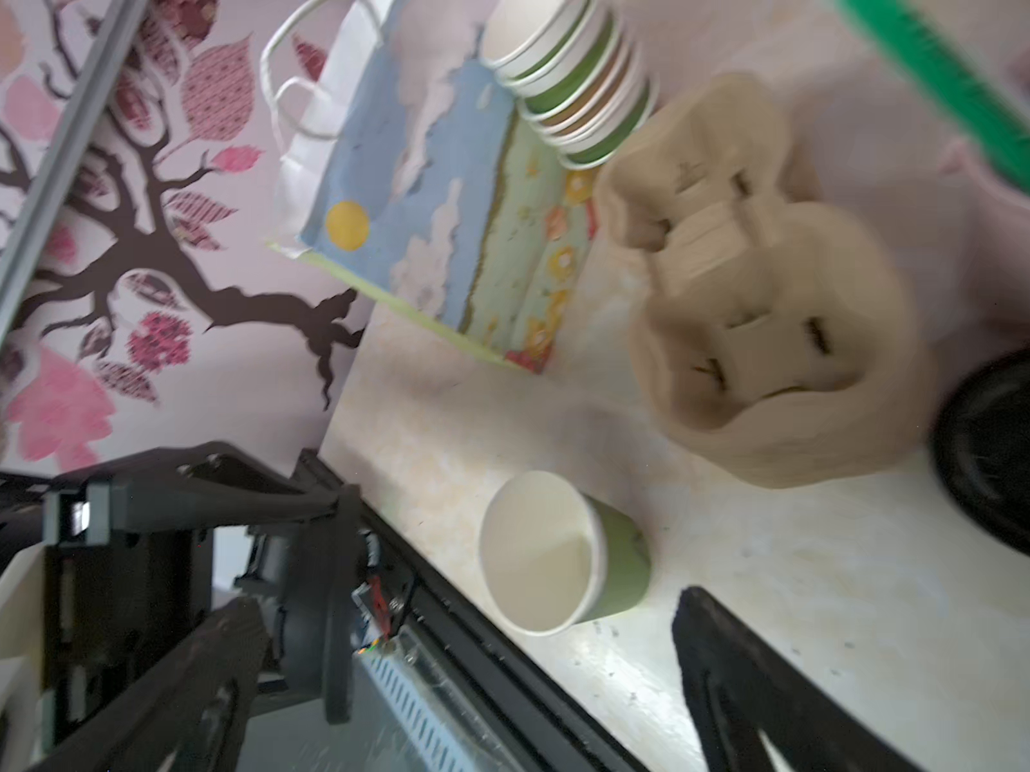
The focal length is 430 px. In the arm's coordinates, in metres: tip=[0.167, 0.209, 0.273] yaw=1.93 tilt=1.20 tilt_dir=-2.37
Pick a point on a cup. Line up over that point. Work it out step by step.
Cup: pixel (550, 518)
Where the gripper would land: (780, 636)
Error right in the image: about -0.111 m
Error up in the image: about 0.072 m
Image right, in the arm's axes = (cos(yaw), sin(yaw)) = (cos(1.93), sin(1.93)) = (-0.352, 0.936)
Image up, in the arm's axes = (-sin(yaw), cos(yaw)) = (-0.936, -0.352)
Move = error right * image right + error up * image up = -0.111 * (-0.352, 0.936) + 0.072 * (-0.936, -0.352) = (-0.028, -0.129) m
New position = tip + move = (0.167, 0.209) + (-0.028, -0.129) = (0.139, 0.080) m
Length of the move = sqrt((-0.028)^2 + (-0.129)^2) = 0.132 m
Already lined up (within 0.02 m)? 0.132 >= 0.02, so no
